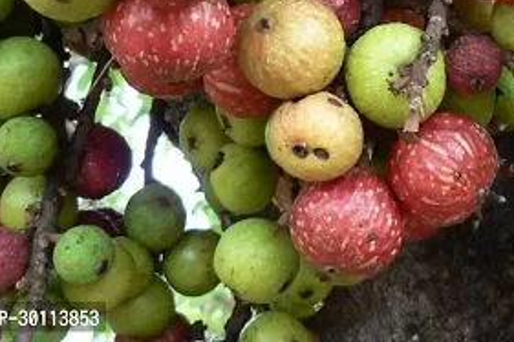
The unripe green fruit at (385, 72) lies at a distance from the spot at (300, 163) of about 3.8 cm.
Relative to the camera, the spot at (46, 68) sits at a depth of 61.2 cm.
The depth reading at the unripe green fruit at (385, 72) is 51.7 cm.
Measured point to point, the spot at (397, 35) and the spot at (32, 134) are 15.9 cm apart.
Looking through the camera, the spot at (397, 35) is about 52.3 cm away.
